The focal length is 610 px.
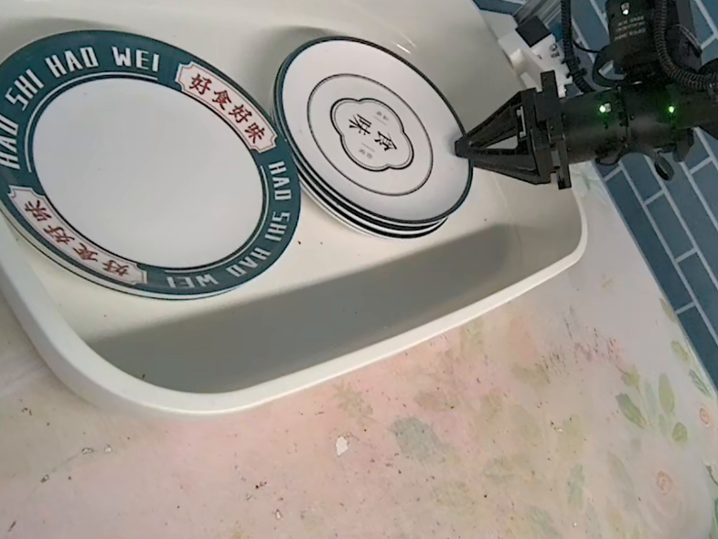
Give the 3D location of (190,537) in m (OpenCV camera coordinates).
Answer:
(-0.084, 0.135, 0.376)

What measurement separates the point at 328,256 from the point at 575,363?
0.926 feet

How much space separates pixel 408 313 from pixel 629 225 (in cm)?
49.5

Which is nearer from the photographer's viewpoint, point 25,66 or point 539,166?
point 25,66

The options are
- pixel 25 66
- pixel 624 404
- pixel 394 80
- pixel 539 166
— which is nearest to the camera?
pixel 25 66

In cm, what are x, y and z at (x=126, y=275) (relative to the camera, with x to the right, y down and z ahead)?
(-12.2, 0.2, 38.8)

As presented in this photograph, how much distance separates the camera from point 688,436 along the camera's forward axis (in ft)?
2.16

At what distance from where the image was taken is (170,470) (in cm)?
38.5

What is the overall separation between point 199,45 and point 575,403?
1.440 ft

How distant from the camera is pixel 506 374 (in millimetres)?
547

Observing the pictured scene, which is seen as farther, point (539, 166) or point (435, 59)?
point (435, 59)

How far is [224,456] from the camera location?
402 millimetres

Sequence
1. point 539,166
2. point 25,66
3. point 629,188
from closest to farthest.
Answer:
point 25,66 → point 539,166 → point 629,188

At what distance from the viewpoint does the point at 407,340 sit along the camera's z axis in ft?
1.28

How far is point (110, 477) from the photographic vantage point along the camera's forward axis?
371mm

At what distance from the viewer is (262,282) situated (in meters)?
0.46

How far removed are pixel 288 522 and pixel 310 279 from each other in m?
0.15

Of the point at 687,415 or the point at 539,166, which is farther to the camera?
the point at 687,415

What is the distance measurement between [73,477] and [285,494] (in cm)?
11.2

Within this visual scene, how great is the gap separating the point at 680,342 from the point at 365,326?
0.48m

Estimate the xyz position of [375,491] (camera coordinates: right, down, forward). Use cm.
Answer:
(1.6, 14.2, 43.8)

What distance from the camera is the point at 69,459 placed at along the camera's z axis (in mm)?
365

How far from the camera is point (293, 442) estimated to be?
42.6 cm
